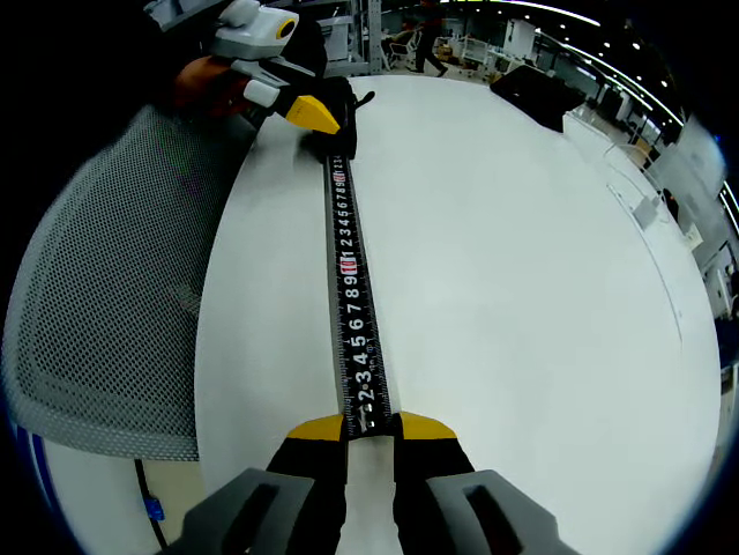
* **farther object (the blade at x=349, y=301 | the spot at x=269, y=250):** the spot at x=269, y=250
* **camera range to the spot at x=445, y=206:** 0.187 m
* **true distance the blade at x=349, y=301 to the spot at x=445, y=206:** 0.116 m
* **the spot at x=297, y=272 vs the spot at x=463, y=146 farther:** the spot at x=463, y=146
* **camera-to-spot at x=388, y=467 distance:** 0.112 m
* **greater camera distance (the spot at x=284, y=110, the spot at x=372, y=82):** the spot at x=372, y=82
